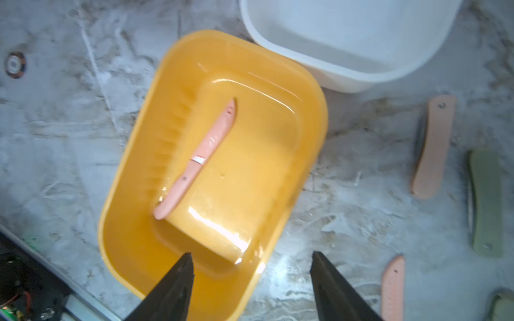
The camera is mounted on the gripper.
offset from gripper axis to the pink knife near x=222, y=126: left 1.6 in and up 1.0 in
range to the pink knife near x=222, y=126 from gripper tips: 6.2 in
